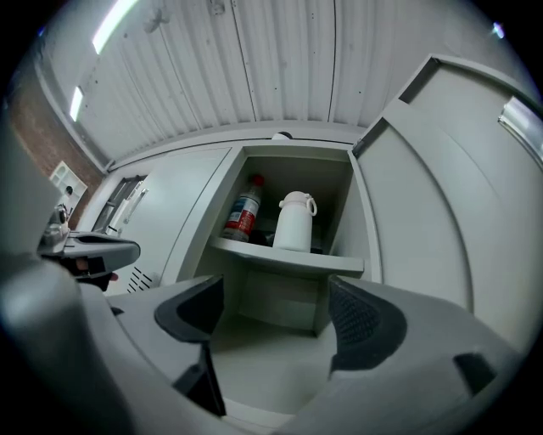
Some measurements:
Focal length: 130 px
camera to the spot at <168, 191> distance pls
In metres, please. Just the number. 0.239
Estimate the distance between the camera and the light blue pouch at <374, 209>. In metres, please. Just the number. No light blue pouch in view
Distance of the spot at <285, 128> from the lens? In metres, please. Just the number. 1.021
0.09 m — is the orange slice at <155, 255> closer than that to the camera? Orange slice not visible
I'm checking: the shelf at <288, 257> further than 0.4 m from the camera? No
